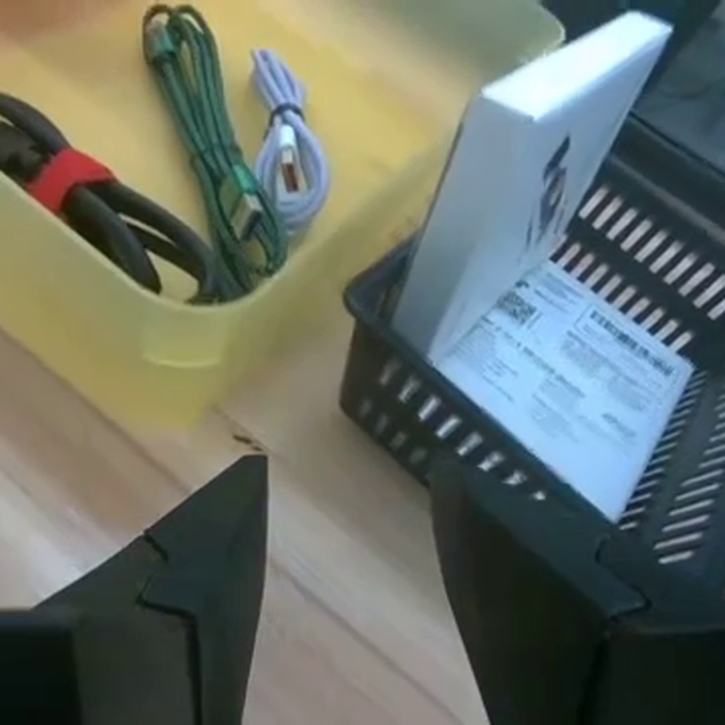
If the arm reached for the image centre instead of the white box at pixel (500, 192), which way would it need to shift to reach the white box at pixel (500, 192), left or right?
Answer:
right
Where would you grab the white box at pixel (500, 192), its left or right side, to pull it in toward the middle of the image?
Answer:
left
